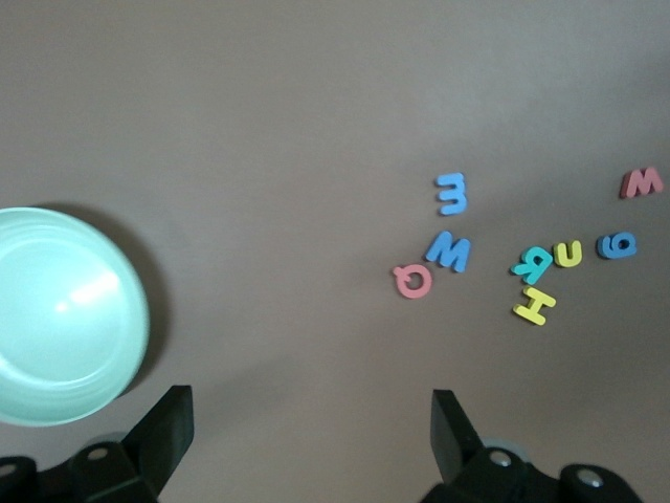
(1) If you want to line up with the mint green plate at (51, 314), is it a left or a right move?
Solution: Left.
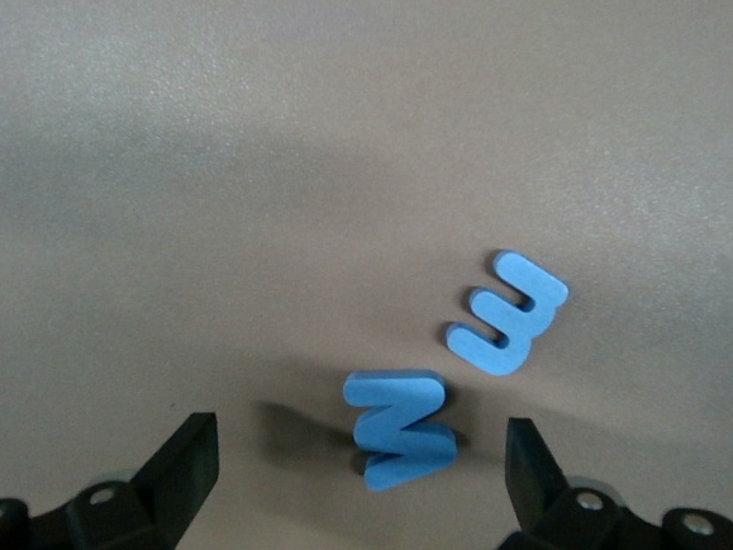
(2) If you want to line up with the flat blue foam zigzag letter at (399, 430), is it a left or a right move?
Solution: Right.
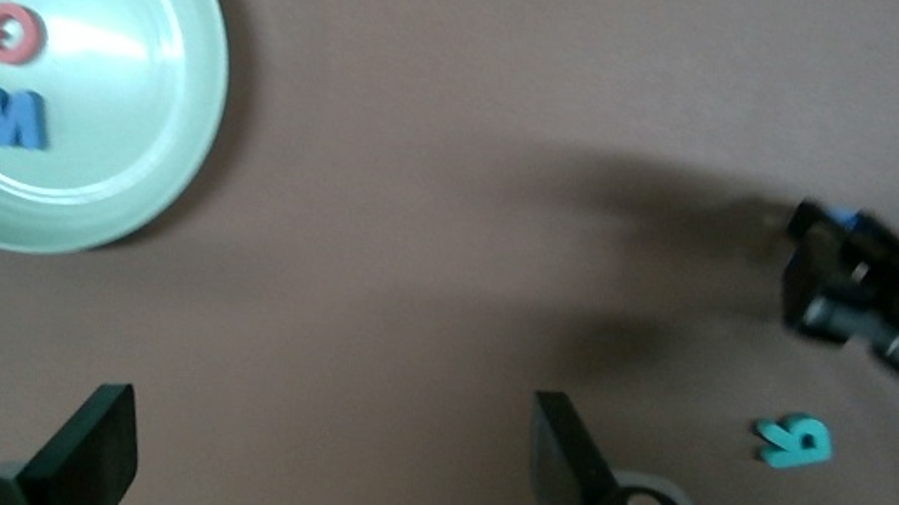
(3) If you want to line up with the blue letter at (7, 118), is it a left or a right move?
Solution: Left.
